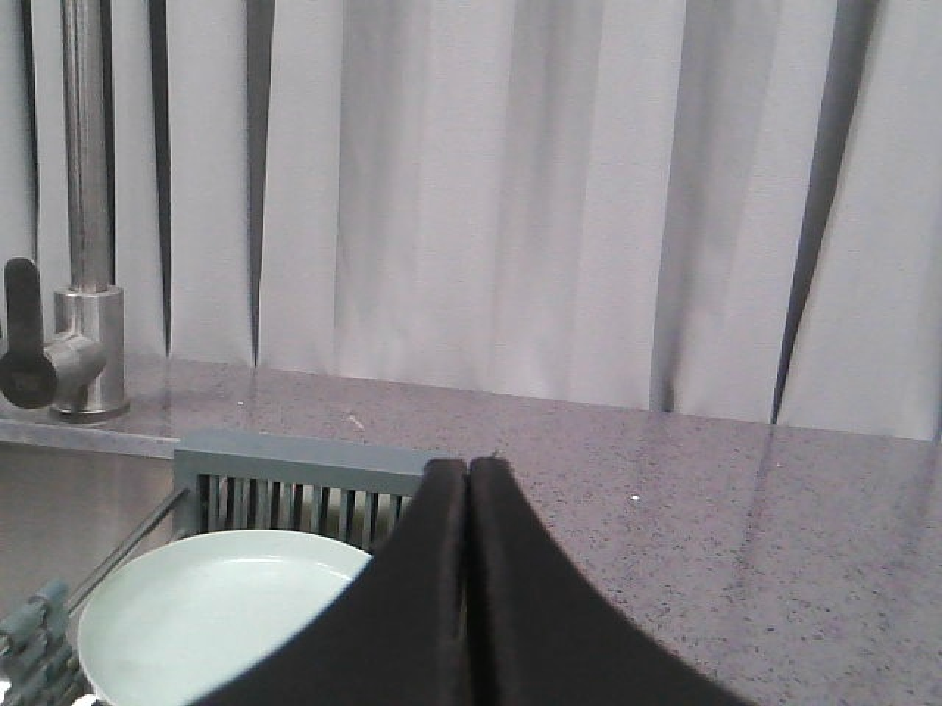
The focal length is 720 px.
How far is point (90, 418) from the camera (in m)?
0.520
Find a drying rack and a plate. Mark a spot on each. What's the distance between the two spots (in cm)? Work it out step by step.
Drying rack: pixel (345, 491), depth ≈ 47.4 cm
Plate: pixel (208, 603), depth ≈ 39.5 cm
Difference across the image ≈ 7.3 cm
Depth difference = 47.4 − 39.5 = 7.9 cm
Total distance = √(difference across the image² + depth difference²) = √(7.3² + 7.9²) = 10.8 cm
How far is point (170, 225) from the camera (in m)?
0.642
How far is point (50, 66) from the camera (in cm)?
61.9
